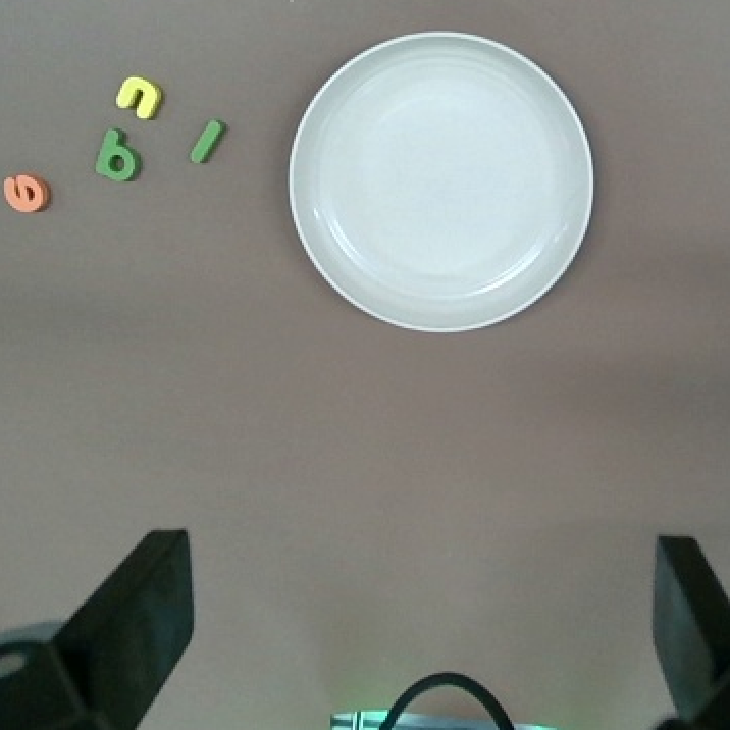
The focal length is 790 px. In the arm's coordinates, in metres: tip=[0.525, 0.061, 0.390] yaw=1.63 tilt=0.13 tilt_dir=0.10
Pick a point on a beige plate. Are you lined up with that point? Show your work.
Beige plate: at (441, 182)
Where the gripper would land: (457, 213)
Gap right in the picture ≈ -0.011 m
Gap up in the picture ≈ 0.022 m
Picture right, in the arm's axes = (cos(yaw), sin(yaw)) = (cos(1.63), sin(1.63)) = (-0.059, 0.998)
Picture up, in the arm's axes = (-sin(yaw), cos(yaw)) = (-0.998, -0.059)
Move = gap right × picture right + gap up × picture up = -0.011 × (-0.059, 0.998) + 0.022 × (-0.998, -0.059) = (-0.021, -0.012) m
New position = tip + move = (0.525, 0.061) + (-0.021, -0.012) = (0.504, 0.049) m
Length of the move = √((-0.021)² + (-0.012)²) = 0.024 m
Lined up (within 0.02 m)? 0.024 ≥ 0.02, so no
